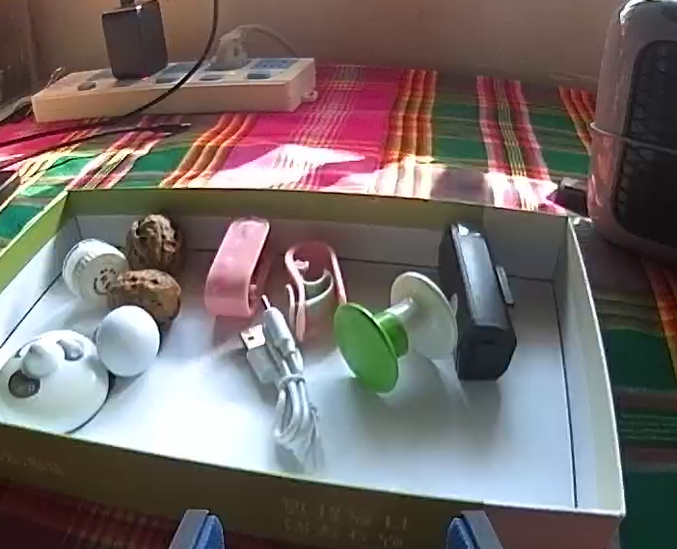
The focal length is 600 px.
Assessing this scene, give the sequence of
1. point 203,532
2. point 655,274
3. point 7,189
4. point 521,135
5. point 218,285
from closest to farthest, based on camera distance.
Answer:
point 203,532
point 218,285
point 655,274
point 7,189
point 521,135

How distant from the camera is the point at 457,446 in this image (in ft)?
0.61

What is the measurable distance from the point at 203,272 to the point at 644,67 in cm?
22.0

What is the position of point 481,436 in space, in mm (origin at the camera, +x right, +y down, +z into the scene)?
(48, 53, 189)

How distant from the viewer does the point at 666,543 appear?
5.95 inches

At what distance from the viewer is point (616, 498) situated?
0.428 ft

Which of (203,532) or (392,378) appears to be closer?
(203,532)

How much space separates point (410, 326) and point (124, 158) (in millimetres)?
275

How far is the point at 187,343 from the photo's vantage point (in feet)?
0.75

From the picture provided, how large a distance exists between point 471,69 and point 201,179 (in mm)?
316

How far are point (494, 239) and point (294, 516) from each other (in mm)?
152

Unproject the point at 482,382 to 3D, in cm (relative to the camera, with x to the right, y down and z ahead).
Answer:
(5.2, 3.8, 20.8)

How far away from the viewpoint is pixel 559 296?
0.784 feet

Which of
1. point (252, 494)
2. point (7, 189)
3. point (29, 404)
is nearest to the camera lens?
point (252, 494)

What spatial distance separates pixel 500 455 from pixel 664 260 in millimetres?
155

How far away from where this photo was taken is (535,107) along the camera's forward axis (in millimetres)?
459

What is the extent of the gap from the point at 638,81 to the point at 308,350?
0.19 meters

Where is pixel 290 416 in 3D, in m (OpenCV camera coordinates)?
(-0.016, 0.047, 0.193)

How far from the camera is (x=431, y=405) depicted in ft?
0.66

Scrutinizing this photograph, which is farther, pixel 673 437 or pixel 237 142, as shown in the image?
pixel 237 142

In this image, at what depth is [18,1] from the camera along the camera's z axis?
0.54 metres

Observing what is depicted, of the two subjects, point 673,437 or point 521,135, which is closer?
point 673,437

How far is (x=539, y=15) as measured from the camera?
1.620 feet
